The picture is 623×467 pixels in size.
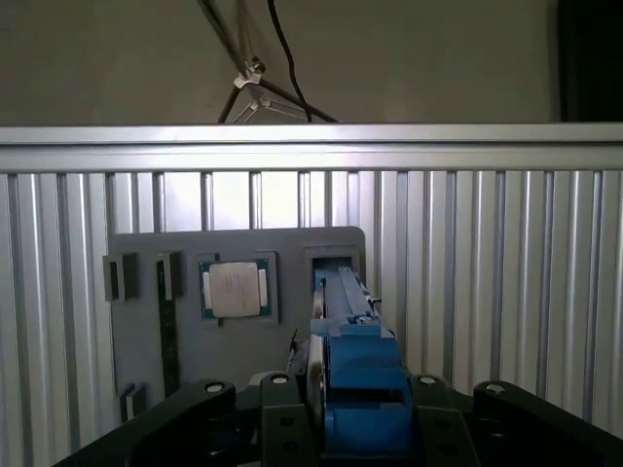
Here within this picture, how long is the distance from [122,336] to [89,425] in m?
0.088

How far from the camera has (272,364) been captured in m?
0.308

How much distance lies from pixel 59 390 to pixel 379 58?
1.057 metres

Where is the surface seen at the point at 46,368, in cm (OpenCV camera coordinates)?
(-22.6, 11.2, 31.9)

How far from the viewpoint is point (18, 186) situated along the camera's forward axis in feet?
1.015

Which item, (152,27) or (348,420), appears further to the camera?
(152,27)

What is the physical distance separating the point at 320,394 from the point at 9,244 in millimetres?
333

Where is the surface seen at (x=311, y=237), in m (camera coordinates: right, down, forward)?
(-0.002, 0.002, 0.303)

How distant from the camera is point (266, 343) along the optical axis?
0.308 metres

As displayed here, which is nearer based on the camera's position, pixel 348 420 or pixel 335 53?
pixel 348 420

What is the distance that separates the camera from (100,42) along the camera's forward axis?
3.500 feet

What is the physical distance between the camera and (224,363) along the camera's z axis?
0.309m

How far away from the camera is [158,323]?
0.282 meters

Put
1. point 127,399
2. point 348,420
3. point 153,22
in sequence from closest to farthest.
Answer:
point 348,420, point 127,399, point 153,22

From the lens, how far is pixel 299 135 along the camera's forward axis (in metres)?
0.305

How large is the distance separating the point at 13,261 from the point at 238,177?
20.0cm

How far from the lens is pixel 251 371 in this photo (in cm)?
31.0

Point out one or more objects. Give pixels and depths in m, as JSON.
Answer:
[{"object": "disk", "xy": [354, 378], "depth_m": 0.097}]
